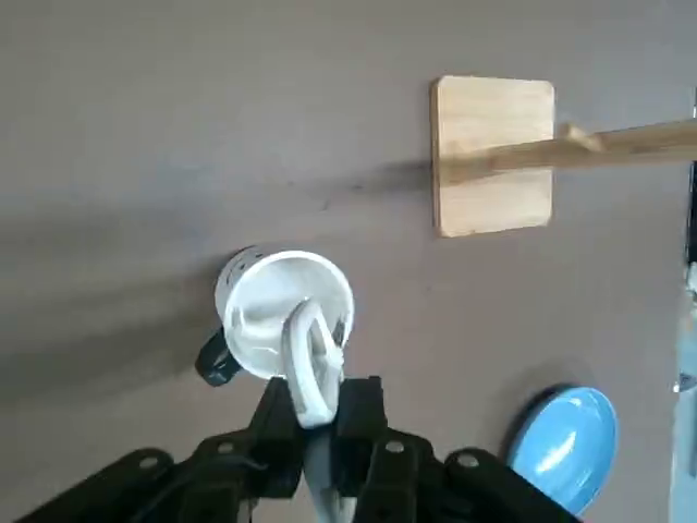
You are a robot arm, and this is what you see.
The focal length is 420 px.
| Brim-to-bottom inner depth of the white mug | 7 cm |
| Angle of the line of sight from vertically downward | 25° |
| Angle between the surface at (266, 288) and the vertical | 80° |
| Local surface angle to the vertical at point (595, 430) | 75° |
